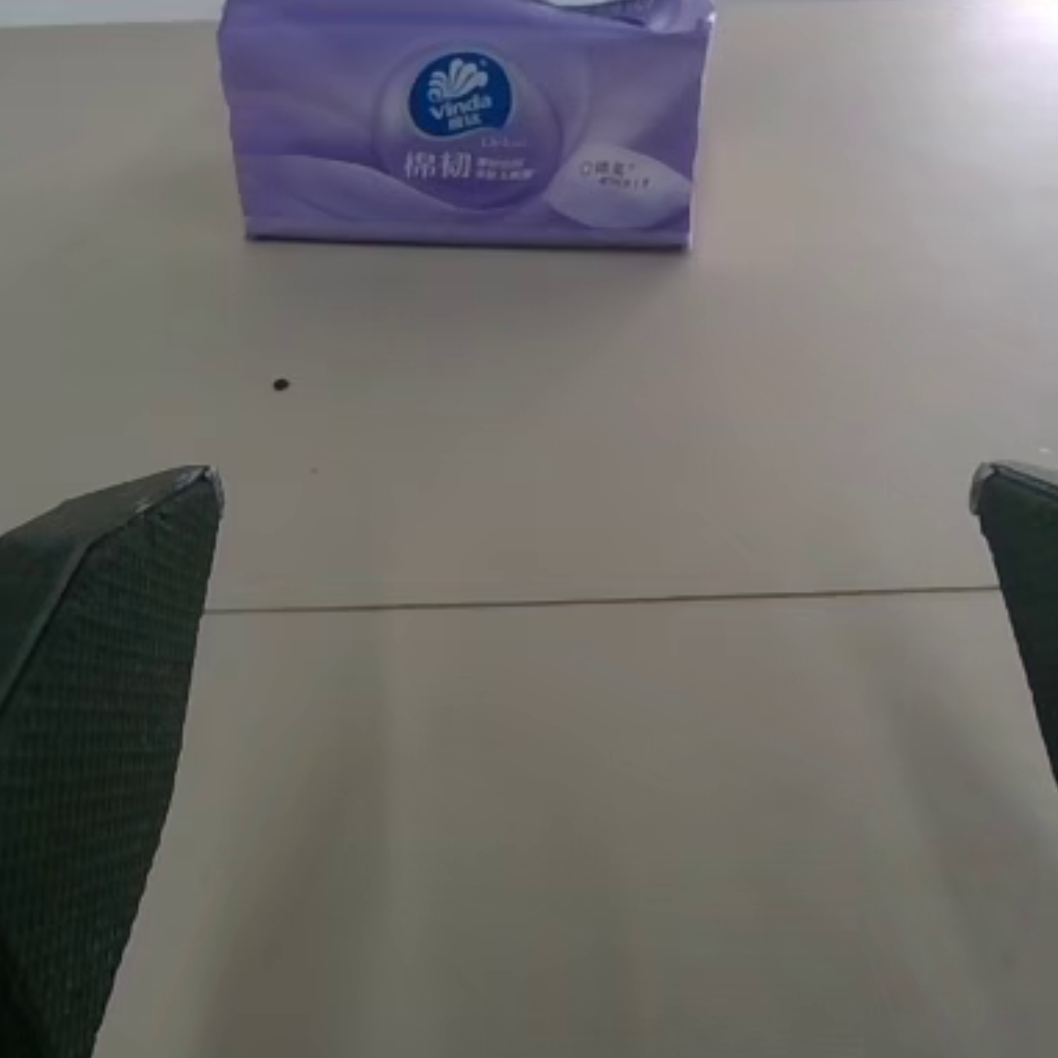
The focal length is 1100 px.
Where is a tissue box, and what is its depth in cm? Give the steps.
Location: (402, 106)
Edges: (225, 94), (699, 94)
Span in the image = 699 − 225 = 474 px
Actual span ≈ 11.3 cm
Distance = focal length × actual span / span in the image = 1100 × 11.3 / 474 = 26.2 cm
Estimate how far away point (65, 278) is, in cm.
28.6
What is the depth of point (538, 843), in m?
0.137
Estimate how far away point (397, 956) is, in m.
0.125
